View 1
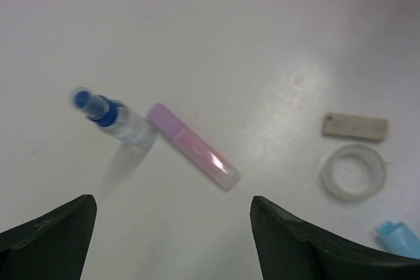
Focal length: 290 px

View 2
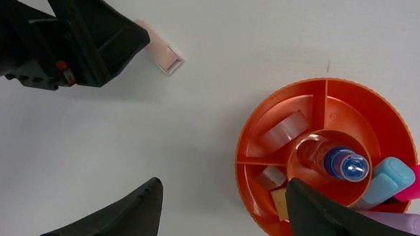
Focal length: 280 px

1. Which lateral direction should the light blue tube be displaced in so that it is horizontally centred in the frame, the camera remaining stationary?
left
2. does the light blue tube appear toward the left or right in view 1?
right
